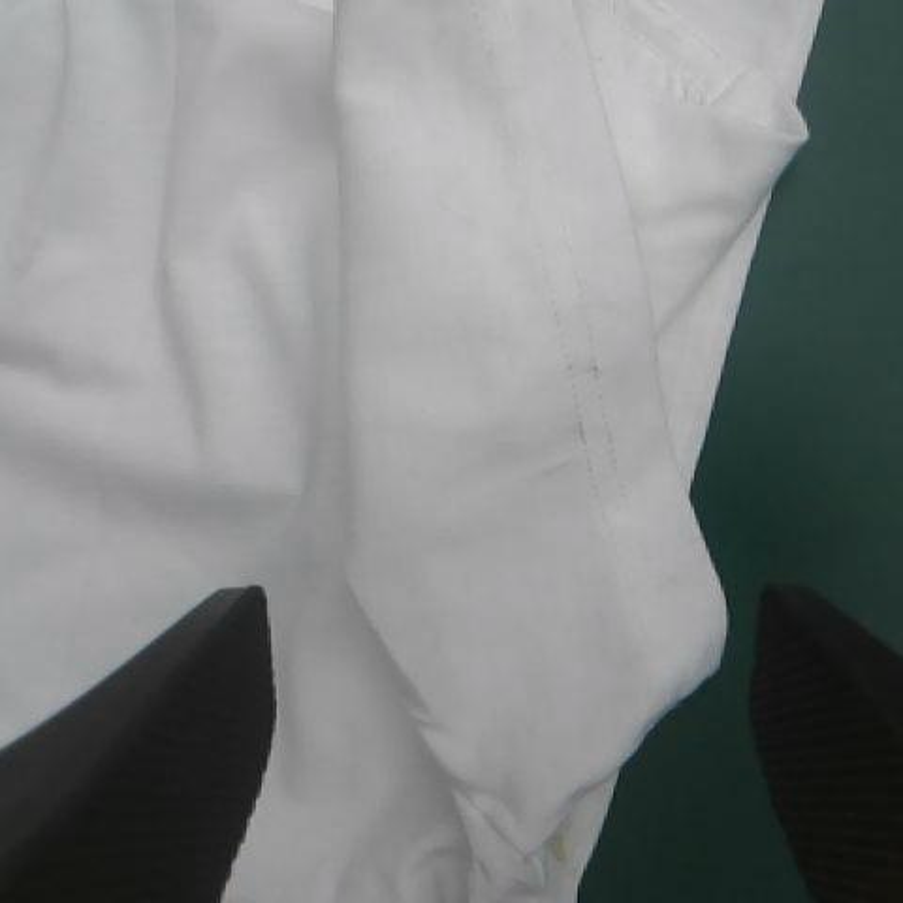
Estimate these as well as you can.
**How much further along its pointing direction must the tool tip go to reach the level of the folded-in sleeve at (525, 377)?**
~11.7 centimeters

